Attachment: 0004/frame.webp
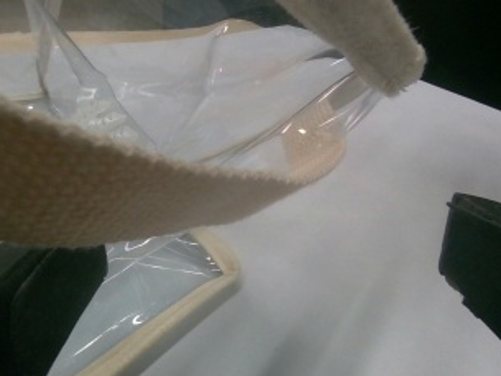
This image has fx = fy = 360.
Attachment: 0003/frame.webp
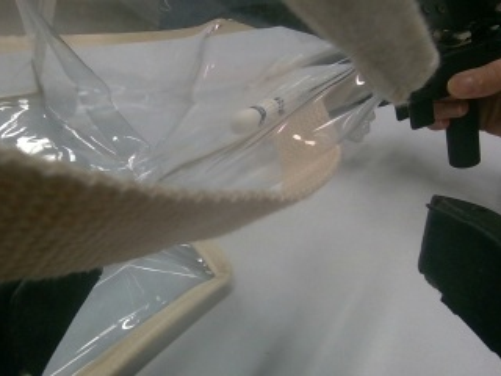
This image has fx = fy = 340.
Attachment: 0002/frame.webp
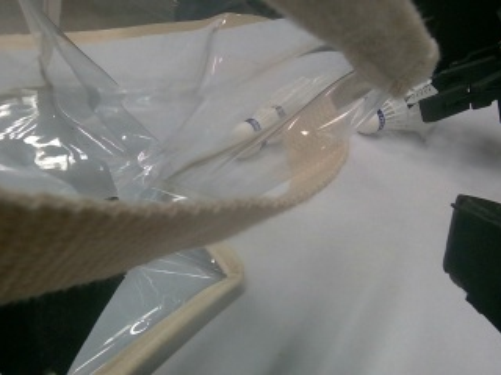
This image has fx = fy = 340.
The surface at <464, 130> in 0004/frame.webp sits 44.6 centimetres from the camera.
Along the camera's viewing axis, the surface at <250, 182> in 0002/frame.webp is 24.9 centimetres out.
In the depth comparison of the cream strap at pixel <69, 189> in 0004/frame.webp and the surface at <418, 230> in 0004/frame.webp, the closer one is the cream strap at pixel <69, 189> in 0004/frame.webp.
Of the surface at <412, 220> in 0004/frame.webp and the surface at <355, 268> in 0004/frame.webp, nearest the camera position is the surface at <355, 268> in 0004/frame.webp.
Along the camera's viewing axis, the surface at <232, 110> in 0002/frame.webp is 32.6 centimetres out.
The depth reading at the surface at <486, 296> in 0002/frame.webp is 7.7 centimetres.
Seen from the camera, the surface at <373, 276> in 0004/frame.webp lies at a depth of 22.0 centimetres.
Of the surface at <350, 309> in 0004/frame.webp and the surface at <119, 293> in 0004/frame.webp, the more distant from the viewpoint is the surface at <350, 309> in 0004/frame.webp.
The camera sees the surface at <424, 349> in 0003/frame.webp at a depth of 18.6 centimetres.
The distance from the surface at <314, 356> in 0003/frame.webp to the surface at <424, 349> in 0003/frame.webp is 6.5 centimetres.
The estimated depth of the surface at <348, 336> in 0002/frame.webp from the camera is 16.9 centimetres.
